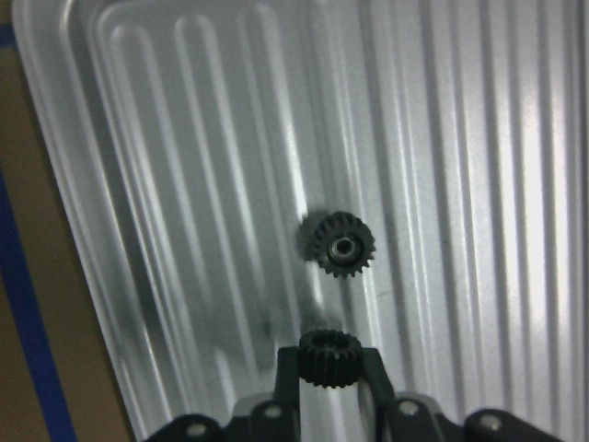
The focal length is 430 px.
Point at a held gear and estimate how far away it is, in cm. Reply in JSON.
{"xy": [332, 355], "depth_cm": 13.9}
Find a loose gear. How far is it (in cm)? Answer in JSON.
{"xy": [341, 243], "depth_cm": 15.1}
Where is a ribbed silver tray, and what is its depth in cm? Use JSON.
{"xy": [166, 184], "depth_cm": 15.0}
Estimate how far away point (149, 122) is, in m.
0.14
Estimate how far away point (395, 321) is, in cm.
16.8
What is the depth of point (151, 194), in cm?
15.0
